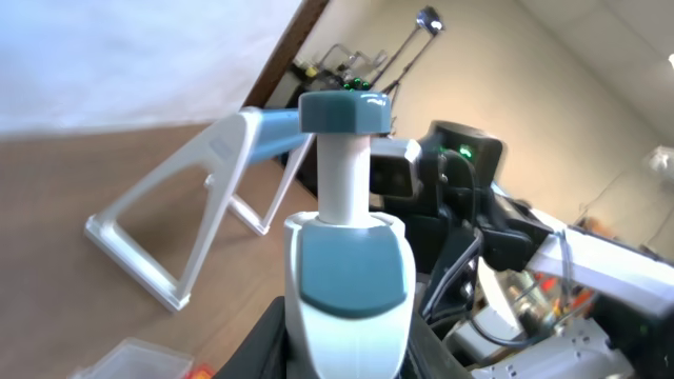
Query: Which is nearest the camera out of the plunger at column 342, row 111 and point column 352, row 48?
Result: The plunger at column 342, row 111.
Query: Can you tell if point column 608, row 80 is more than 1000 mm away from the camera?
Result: yes
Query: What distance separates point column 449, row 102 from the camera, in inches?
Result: 126.7 in, roughly.
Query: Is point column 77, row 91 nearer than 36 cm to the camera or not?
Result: no
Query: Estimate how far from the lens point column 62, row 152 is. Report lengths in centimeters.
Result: Maybe 53.2 cm.
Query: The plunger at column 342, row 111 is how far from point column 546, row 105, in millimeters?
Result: Just about 3695 mm.
